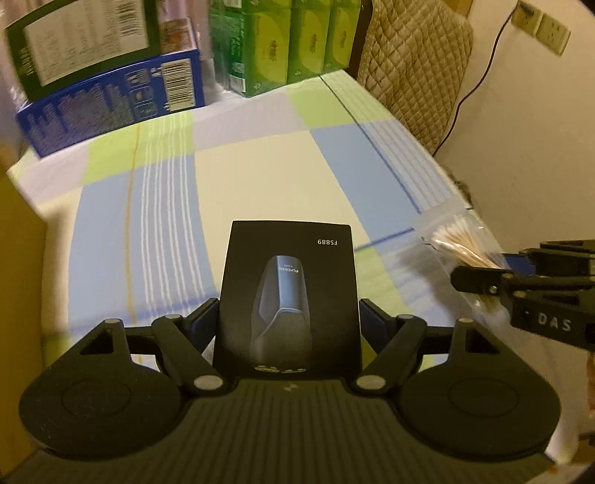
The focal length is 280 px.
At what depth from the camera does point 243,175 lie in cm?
28.5

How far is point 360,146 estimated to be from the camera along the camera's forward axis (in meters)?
0.33

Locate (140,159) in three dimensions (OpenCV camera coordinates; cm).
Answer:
(-17.8, -9.0, 28.6)

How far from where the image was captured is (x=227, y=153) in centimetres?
30.0

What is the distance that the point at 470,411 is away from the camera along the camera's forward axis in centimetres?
4.2

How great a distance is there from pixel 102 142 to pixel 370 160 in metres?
0.36

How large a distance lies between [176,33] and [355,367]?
466 millimetres

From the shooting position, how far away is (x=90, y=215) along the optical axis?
0.24 meters

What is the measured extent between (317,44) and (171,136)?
0.901 feet

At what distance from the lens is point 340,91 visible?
0.41 m

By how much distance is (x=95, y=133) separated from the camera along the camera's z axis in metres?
0.30

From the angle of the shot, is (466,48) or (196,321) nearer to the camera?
(196,321)

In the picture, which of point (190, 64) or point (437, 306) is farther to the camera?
point (190, 64)

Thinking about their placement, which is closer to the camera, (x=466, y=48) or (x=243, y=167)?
(x=243, y=167)

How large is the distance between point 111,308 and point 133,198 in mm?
118

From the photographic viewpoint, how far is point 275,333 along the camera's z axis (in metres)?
0.13

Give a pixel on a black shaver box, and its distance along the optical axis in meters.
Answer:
(288, 293), 0.145 meters

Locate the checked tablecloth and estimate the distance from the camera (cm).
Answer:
(242, 178), 28.2 cm

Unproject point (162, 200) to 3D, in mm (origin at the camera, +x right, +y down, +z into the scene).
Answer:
(-130, -35, 258)
